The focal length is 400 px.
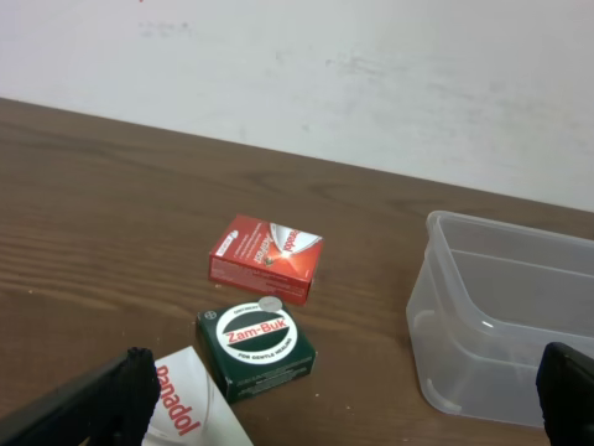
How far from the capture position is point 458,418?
0.277 meters

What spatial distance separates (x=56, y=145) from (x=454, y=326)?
0.493m

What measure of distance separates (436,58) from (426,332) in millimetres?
400

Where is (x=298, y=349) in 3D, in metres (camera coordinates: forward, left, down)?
(0.280, -0.002, 0.088)

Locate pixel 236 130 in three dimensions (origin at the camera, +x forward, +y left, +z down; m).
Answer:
(0.603, 0.086, -0.136)

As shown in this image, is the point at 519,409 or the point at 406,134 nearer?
the point at 519,409

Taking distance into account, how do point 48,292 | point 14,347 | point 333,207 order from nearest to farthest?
point 14,347 → point 48,292 → point 333,207

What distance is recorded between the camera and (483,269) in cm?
31.8

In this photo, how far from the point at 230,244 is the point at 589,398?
0.303 m

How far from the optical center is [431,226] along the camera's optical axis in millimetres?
304

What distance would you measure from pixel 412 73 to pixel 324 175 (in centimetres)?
18.6

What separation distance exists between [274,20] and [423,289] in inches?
15.87

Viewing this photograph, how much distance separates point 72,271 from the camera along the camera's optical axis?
1.114 feet

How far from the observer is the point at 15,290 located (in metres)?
0.316

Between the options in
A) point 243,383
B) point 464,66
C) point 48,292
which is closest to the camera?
point 243,383

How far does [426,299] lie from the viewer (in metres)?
0.299

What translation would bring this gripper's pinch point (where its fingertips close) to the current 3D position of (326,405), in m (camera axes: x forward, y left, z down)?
(0.177, -0.011, 0.090)

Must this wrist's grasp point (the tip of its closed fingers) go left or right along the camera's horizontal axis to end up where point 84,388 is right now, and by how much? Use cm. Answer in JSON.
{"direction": "left", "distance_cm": 4.6}

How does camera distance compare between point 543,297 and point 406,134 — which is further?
point 406,134

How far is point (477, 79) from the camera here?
1.779 feet

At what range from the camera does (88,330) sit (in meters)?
0.295

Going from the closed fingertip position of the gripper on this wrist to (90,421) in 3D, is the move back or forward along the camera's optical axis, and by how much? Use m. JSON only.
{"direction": "back", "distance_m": 0.020}

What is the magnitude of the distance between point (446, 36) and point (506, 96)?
0.417 feet

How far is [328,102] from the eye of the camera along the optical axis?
573 mm

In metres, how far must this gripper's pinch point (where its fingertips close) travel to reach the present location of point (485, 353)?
0.180

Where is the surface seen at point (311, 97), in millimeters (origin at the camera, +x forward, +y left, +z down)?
(571, -22, -178)

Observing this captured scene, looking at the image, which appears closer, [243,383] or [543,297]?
[243,383]
